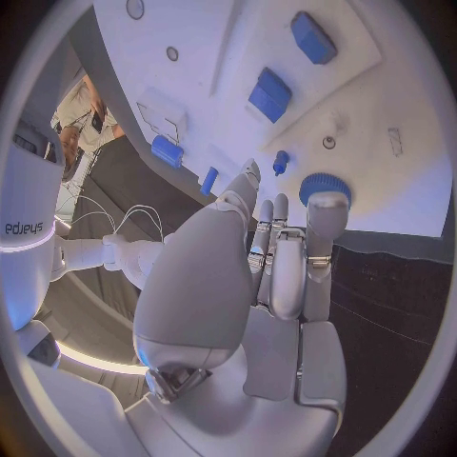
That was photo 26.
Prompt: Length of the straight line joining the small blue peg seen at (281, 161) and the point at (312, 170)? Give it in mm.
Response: 34 millimetres

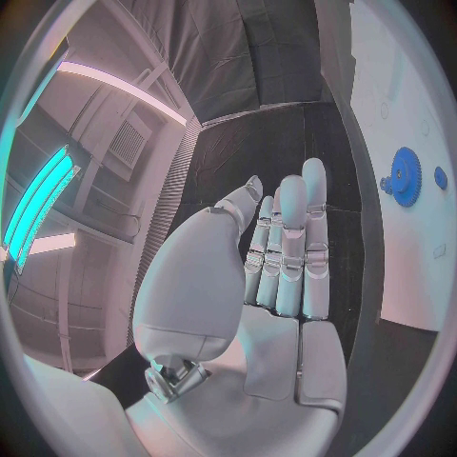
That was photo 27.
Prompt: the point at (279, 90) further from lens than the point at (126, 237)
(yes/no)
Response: No

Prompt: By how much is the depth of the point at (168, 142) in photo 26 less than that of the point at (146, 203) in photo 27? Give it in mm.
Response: 1165 millimetres

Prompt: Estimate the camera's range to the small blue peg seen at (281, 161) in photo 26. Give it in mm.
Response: 112 millimetres

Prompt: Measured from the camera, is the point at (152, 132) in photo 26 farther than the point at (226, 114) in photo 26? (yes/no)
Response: Yes

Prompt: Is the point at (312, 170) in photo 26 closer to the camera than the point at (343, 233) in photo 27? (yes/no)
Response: Yes

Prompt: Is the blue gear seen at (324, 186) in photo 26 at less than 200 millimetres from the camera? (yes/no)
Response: Yes

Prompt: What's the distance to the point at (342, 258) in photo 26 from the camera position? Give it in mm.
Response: 527 millimetres

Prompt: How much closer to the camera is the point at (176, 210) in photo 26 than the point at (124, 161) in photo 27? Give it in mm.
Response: 213 millimetres

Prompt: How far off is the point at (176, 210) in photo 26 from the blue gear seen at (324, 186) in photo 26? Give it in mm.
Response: 1127 millimetres

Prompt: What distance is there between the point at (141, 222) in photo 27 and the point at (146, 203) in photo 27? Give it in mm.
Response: 200 millimetres

